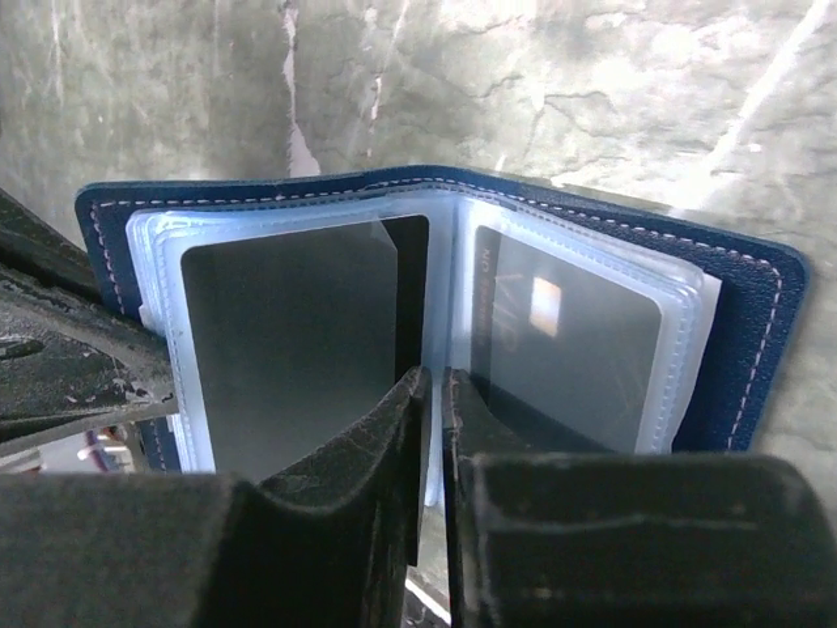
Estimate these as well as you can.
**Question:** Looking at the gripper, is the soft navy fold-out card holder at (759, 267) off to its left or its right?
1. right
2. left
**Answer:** 1

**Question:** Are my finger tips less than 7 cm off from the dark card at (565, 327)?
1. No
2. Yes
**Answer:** 2

